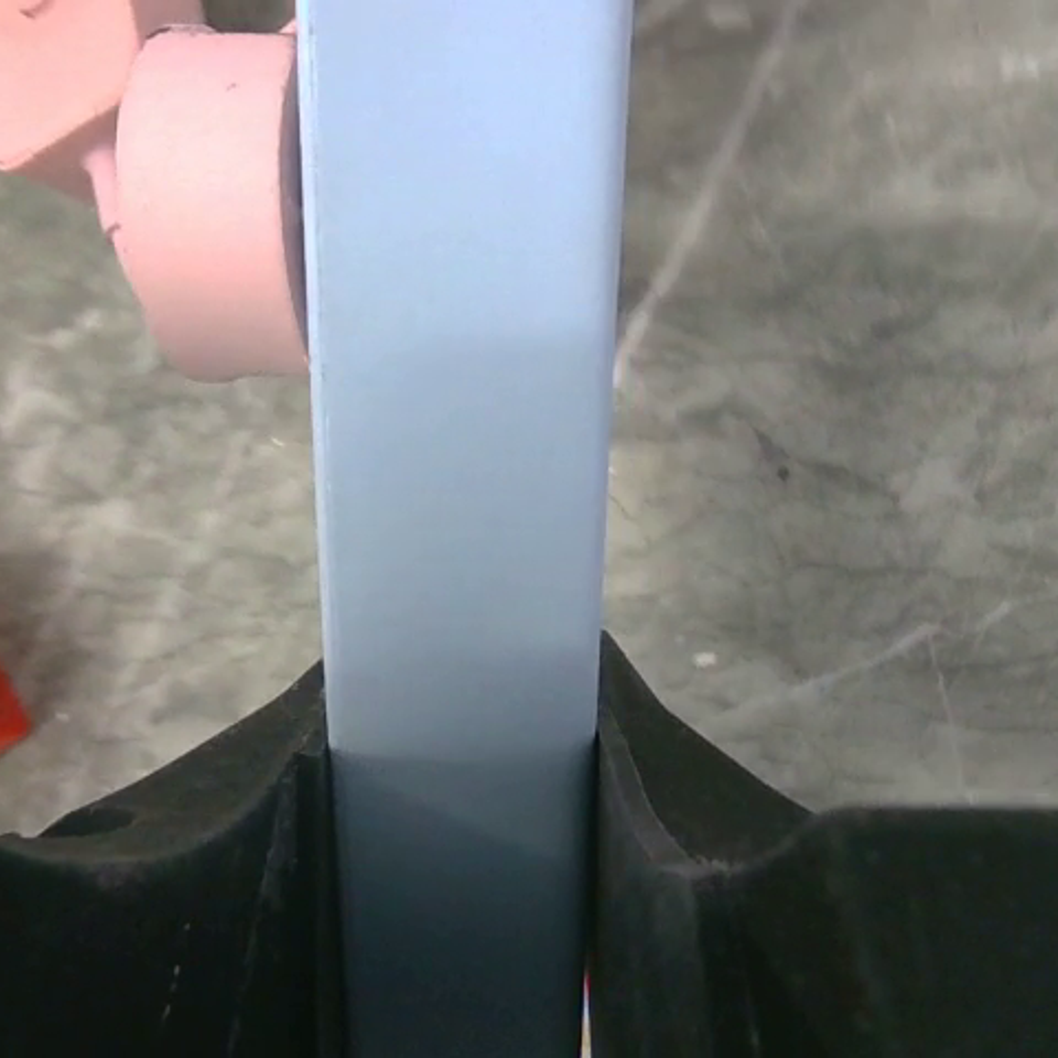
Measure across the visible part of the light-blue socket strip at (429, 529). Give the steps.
True size ~ 2.7 cm
Endpoints: (320, 529), (602, 529)
Size in the image = 602 - 320 = 282 px
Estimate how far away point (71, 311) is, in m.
0.255
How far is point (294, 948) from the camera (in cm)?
8.8
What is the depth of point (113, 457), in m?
0.252
